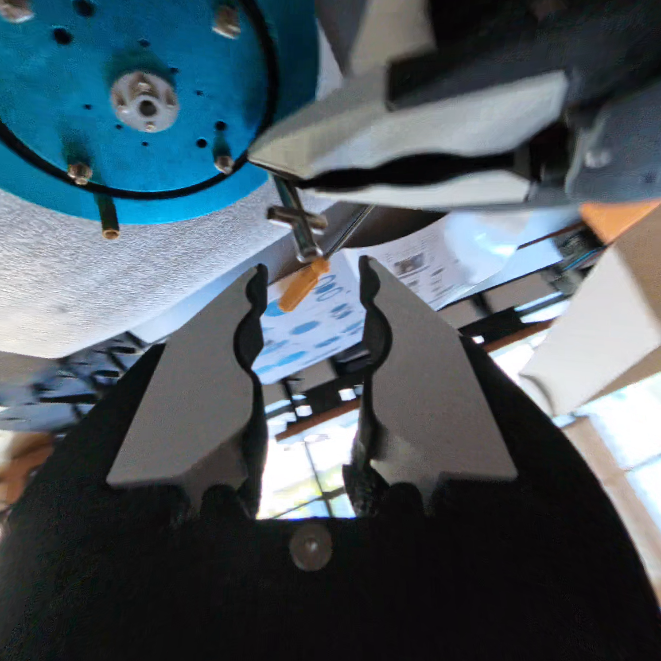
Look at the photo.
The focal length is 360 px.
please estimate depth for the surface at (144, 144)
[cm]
12.0
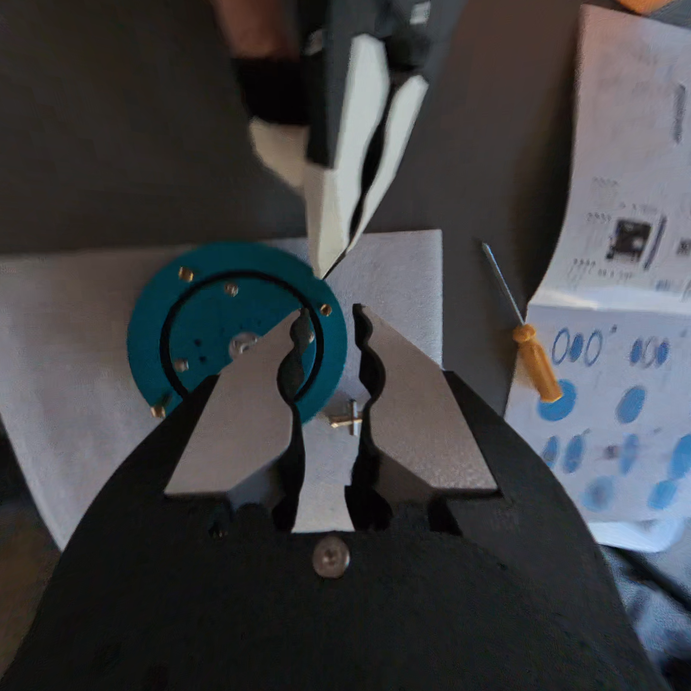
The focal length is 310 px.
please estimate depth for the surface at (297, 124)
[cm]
12.9
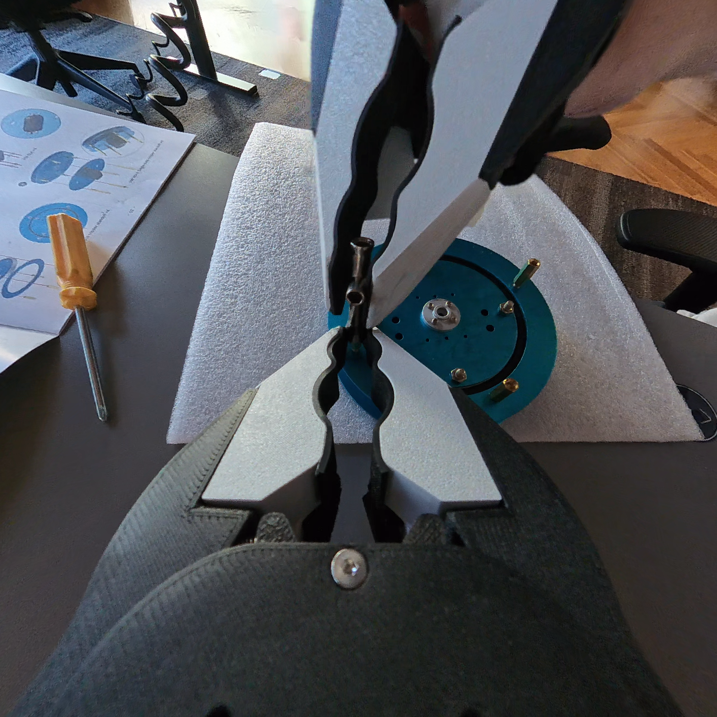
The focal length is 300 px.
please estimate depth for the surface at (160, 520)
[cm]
6.1
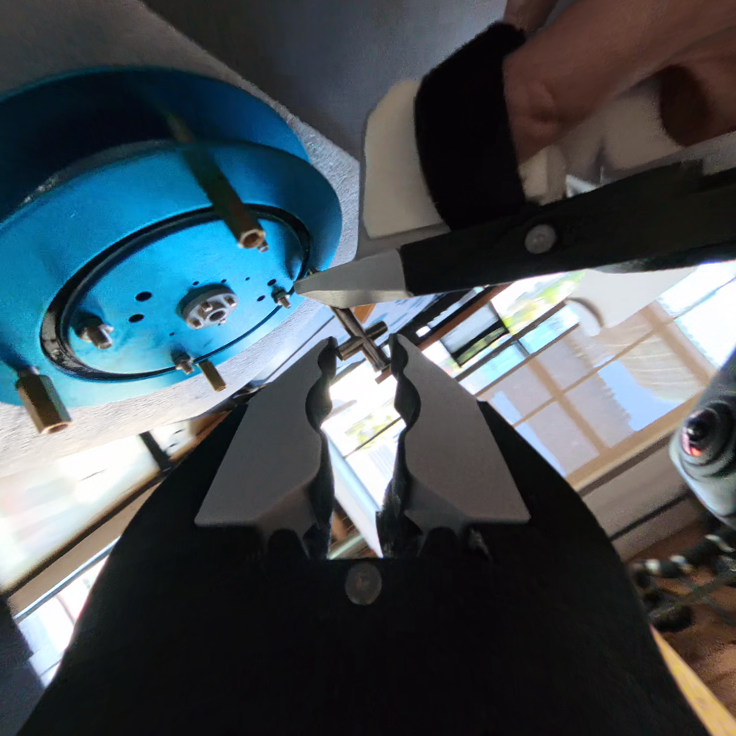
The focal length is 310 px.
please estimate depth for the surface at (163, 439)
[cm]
252.5
